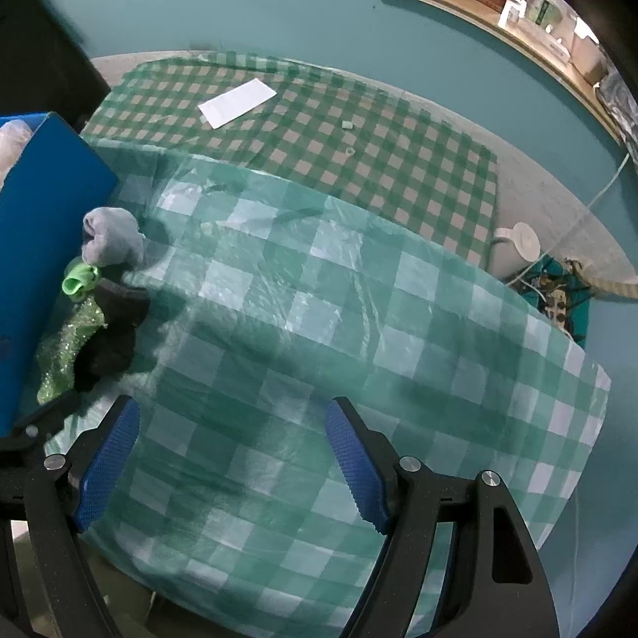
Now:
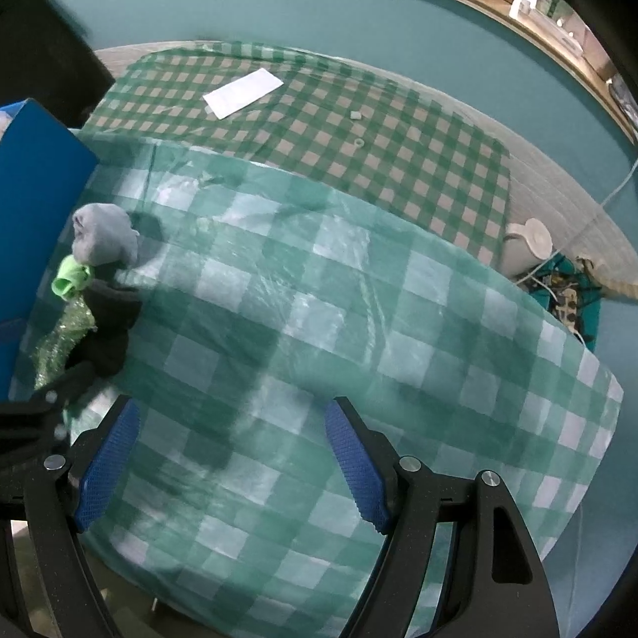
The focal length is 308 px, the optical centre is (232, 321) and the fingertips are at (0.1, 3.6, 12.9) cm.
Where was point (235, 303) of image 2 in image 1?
[237, 302]
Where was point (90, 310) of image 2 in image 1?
[100, 308]
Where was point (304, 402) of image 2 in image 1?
[304, 394]
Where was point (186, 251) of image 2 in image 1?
[190, 254]
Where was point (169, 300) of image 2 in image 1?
[174, 300]
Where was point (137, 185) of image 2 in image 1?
[143, 191]
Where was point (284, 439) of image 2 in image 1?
[287, 429]
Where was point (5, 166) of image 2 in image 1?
[24, 181]
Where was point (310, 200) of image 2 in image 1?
[307, 206]
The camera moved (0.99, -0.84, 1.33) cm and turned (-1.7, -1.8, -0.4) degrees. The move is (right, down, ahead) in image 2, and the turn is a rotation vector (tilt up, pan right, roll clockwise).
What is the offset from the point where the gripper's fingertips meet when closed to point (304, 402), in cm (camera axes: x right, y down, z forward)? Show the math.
In image 1: (304, 394)
Lens distortion: small
Corrected for the turn = (304, 394) rotated by (1.7, 1.8, 0.4) degrees = (313, 385)
Shift in y = 385 − 402 = -17 px
Pixels from centre = 385 − 321 = 64 px
Depth = (focal length × move down − pixels from centre × move ahead) ÷ shift = (308 × (-0.84) − 64 × 1.33) ÷ (-17) = (-258.72 − 85.12) ÷ (-17) = -343.84 ÷ (-17) = 20.2 cm
Right of the camera ≈ 4.9 cm
Down from the camera ≈ 5.6 cm
Offset = (right, down, depth) − fingertips = (4.9, 5.6, 20.2) − (0.1, 3.6, 12.9) = (4.8, 2.0, 7.3) cm
Is that point where the fingertips would close? no
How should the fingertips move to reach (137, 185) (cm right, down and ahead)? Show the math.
In image 1: (143, 191)
Lens distortion: too large to triangulate
Estimated depth ≈ 25.0 cm
Right of the camera ≈ -8.6 cm
Down from the camera ≈ -12.4 cm
Offset = (right, down, depth) − fingertips = (-8.6, -12.4, 25.0) − (0.1, 3.6, 12.9) = (-8.7, -16.0, 12.1) cm
Is that point where the fingertips would close? no
